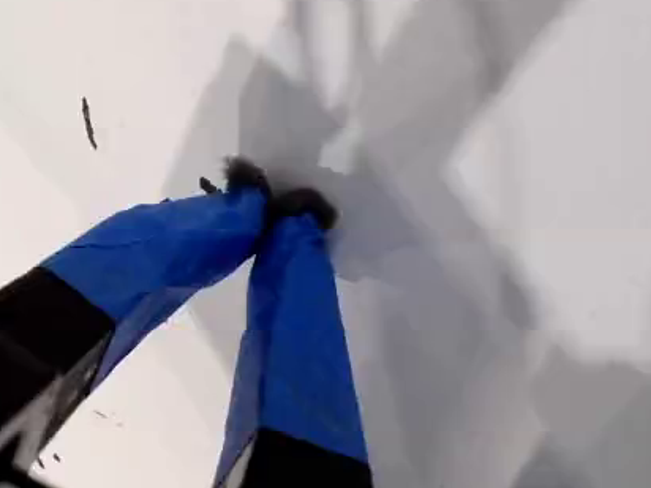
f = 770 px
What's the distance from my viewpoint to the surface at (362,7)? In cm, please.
Estimated at 13.7 cm.
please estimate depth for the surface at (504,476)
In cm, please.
Roughly 16.0 cm.
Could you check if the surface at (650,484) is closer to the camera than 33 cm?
yes
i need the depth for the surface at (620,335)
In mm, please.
Somewhere near 139 mm.
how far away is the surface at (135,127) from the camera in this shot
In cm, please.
Somewhere near 16.8 cm.
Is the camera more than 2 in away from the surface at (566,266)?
yes
